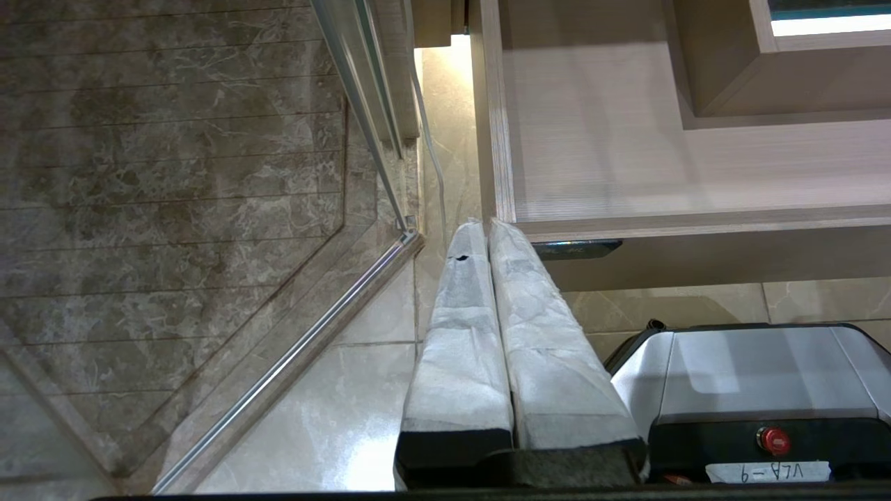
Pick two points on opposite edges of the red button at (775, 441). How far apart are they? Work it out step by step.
Actual size ≈ 3.4 cm
Opposite edges: (760, 429), (788, 452)
Size in pixels = √((788 − 760)² + (452 − 429)²) = 36 px
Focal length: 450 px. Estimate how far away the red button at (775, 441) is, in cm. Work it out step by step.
Distance = focal length × actual size ÷ size in pixels = 450 × 3.4 ÷ 36 = 42.5 cm
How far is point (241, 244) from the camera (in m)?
0.737
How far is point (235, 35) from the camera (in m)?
0.848
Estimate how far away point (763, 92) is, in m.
0.475
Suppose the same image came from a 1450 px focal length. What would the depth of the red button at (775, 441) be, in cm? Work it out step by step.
Distance = focal length × actual size ÷ size in pixels = 1450 × 3.4 ÷ 36 = 136.9 cm
